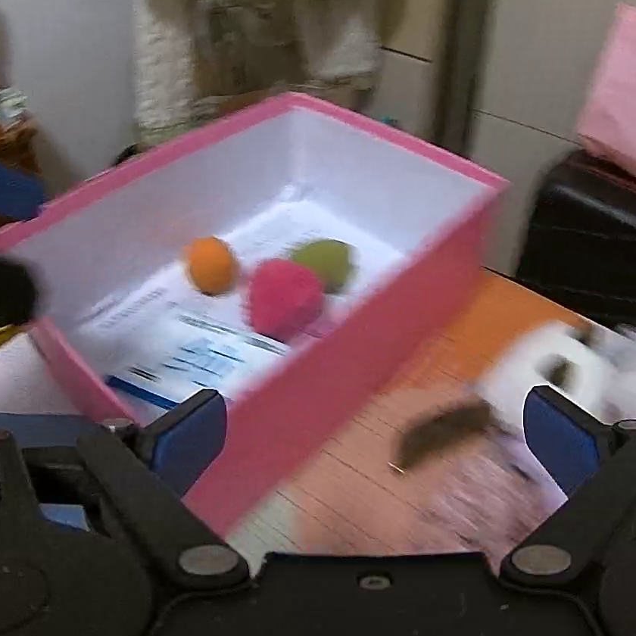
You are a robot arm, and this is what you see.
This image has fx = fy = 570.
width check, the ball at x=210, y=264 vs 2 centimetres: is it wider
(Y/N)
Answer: Y.
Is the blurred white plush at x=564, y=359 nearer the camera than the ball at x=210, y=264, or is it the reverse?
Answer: blurred white plush
